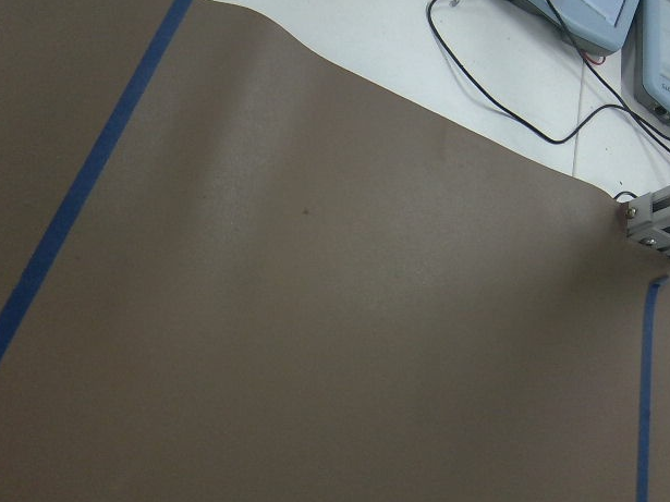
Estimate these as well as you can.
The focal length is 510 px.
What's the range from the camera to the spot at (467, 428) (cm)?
30.4 cm from the camera.
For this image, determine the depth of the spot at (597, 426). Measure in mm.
337 mm.
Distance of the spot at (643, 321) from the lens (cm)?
Estimated at 38.1 cm.
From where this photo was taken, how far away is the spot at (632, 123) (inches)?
Looks like 24.3 in.
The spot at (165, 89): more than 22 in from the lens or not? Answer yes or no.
No
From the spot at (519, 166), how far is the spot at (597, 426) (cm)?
roughly 19.2 cm
